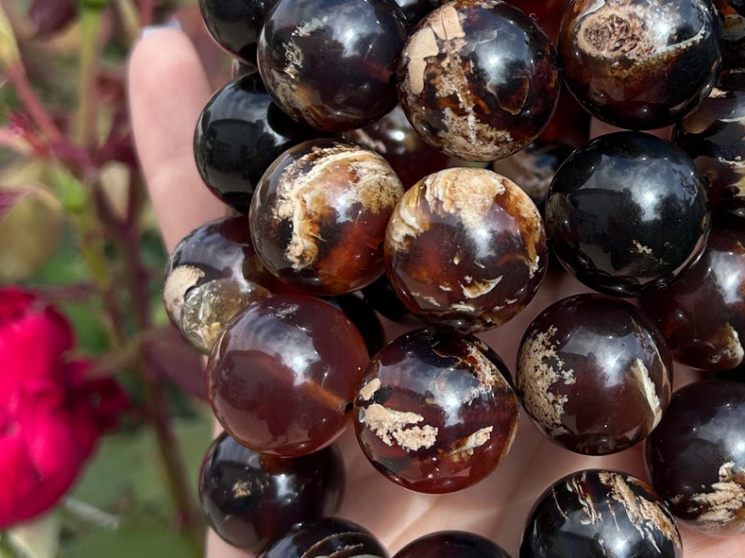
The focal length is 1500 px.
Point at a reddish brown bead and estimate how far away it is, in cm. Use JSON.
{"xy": [434, 412], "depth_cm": 16.6}
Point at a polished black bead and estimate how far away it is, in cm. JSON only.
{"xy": [601, 553], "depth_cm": 16.8}
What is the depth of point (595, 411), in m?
0.169
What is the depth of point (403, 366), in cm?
16.9
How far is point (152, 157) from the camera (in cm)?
22.0
